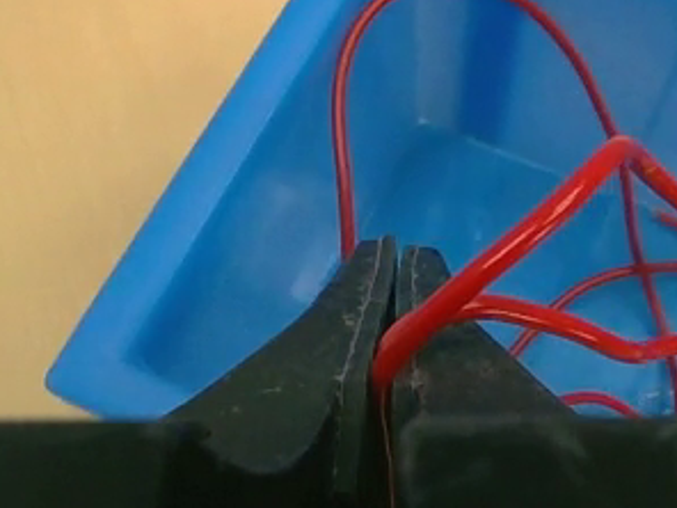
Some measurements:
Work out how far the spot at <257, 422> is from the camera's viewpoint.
Seen from the camera, the spot at <257, 422> lies at a depth of 3.1 in.
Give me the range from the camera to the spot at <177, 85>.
The depth of the spot at <177, 85> is 12.9 in.
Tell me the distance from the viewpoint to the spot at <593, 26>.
The photo places the spot at <593, 26> at a depth of 8.7 in.
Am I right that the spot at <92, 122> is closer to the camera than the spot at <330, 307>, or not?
No.
